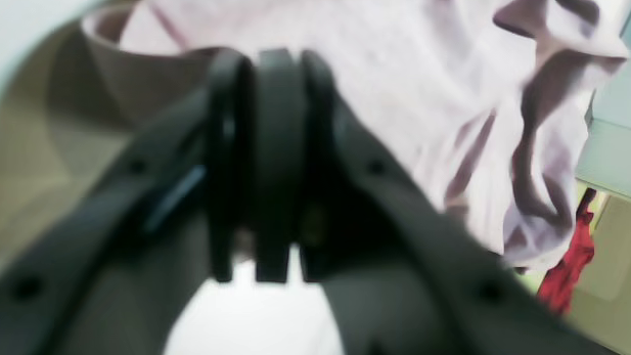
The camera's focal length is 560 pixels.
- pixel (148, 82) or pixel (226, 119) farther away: Pixel (148, 82).
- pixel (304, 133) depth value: 9.9 cm.
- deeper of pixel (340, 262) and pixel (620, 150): Pixel (620, 150).
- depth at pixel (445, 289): 6.7 cm.
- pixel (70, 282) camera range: 6.3 cm.
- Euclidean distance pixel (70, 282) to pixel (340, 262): 4.6 cm.
